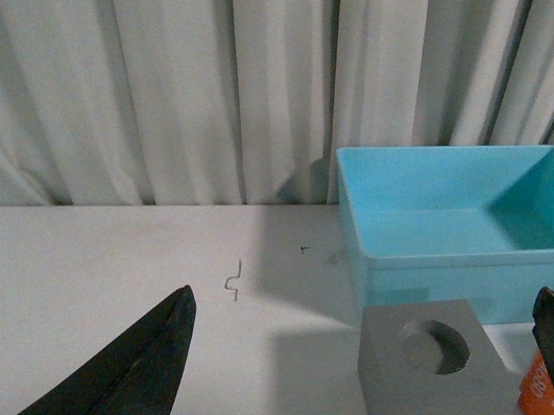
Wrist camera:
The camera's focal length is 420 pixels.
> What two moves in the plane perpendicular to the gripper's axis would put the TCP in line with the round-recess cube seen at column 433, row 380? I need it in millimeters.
Move 71 millimeters to the right and 177 millimeters down.
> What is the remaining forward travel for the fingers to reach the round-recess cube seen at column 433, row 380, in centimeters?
About 10.8 centimeters, forward only.
